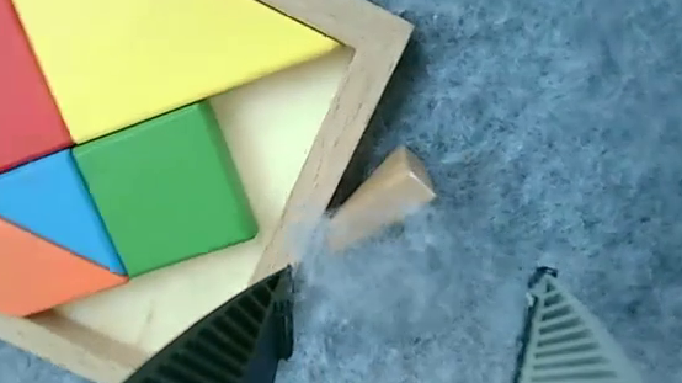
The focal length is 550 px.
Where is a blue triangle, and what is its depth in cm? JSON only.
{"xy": [41, 206], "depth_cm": 13.9}
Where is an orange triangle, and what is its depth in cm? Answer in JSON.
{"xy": [6, 261], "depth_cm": 14.5}
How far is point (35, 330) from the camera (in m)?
0.151
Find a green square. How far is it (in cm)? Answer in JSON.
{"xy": [164, 187], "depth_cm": 13.4}
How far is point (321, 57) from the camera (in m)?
0.125
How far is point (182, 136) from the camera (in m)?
0.131
